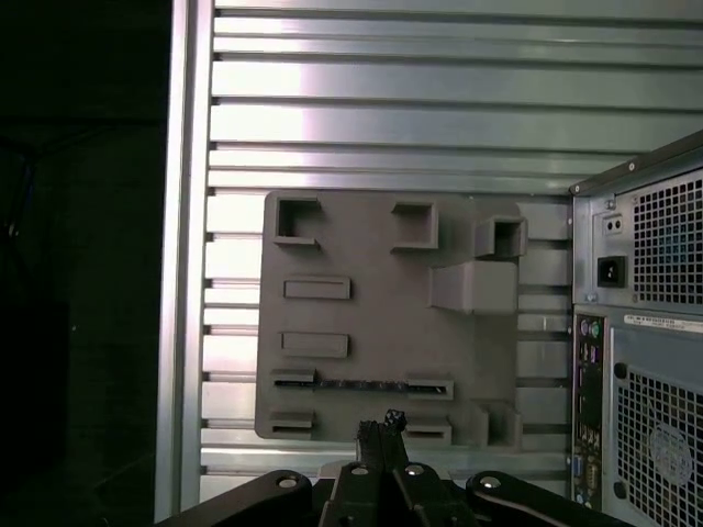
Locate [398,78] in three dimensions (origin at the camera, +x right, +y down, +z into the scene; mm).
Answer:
(40, -165, 376)

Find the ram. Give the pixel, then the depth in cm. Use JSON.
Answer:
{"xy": [364, 387], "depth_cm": 35.8}

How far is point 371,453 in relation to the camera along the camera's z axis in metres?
0.135

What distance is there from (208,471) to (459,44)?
42.9 cm

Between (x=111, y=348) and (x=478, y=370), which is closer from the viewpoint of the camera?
(x=478, y=370)

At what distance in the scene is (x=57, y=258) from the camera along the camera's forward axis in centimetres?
116.7

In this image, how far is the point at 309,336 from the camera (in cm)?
35.4

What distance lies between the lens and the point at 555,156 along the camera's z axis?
375 millimetres

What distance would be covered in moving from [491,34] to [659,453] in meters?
0.345

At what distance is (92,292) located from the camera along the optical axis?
1164 millimetres

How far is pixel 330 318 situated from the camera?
14.27 inches

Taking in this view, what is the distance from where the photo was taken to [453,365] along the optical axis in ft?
1.190

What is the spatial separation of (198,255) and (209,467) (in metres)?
0.181

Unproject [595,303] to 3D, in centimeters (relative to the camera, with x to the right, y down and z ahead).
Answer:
(19.4, 2.8, 34.3)

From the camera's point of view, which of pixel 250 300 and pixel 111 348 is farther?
pixel 111 348

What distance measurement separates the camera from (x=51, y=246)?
116.8 cm

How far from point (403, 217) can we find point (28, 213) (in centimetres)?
122.9

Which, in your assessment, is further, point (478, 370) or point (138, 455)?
point (138, 455)

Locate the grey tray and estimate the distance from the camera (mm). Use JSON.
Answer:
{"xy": [372, 298], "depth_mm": 364}
